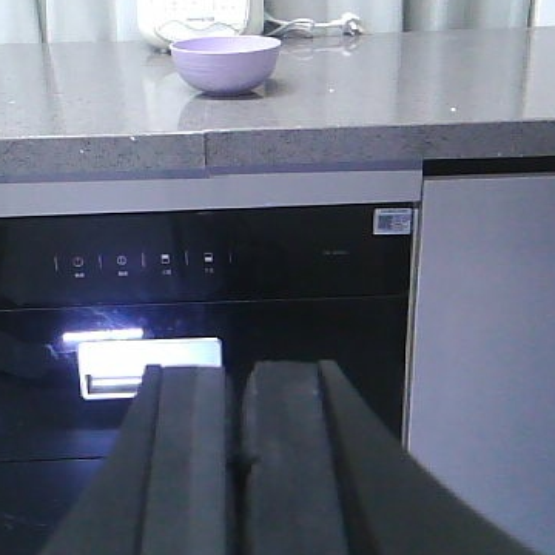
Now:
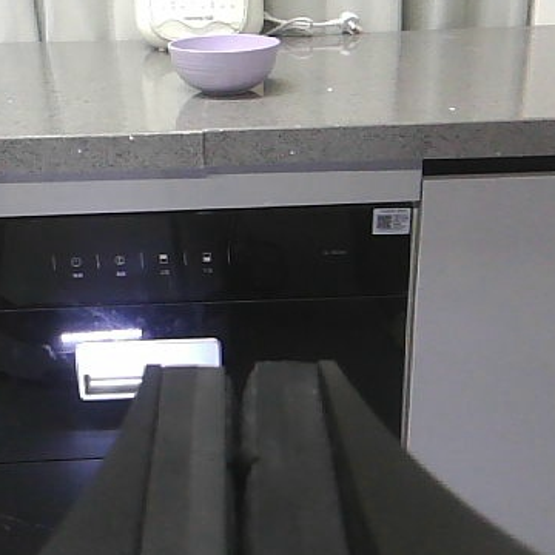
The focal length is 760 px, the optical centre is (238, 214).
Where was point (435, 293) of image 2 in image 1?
[436, 293]
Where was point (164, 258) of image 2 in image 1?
[165, 258]
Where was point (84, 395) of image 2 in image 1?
[85, 394]
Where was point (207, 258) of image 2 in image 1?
[208, 257]
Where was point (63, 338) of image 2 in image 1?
[65, 337]
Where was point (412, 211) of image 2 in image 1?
[413, 212]
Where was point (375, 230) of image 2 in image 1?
[376, 230]
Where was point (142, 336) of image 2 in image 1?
[143, 336]
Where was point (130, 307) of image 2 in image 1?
[131, 307]
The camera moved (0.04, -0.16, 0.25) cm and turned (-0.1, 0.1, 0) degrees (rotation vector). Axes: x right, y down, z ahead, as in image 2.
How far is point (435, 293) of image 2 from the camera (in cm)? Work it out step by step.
In image 1: (436, 293)
Lens distortion: small
With the camera's turn undone = (436, 293) rotated by (0.1, -0.1, 0) degrees = (435, 292)
Shift in y = 292 − 293 = -1 px, too small to triangulate
Depth by eye ≈ 85.4 cm
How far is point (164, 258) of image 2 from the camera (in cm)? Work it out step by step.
In image 1: (165, 258)
Lens distortion: small
With the camera's turn undone = (165, 258) rotated by (0.1, -0.1, 0) degrees = (164, 257)
Shift in y = 257 − 258 = -1 px, too small to triangulate
Depth by eye ≈ 83.3 cm
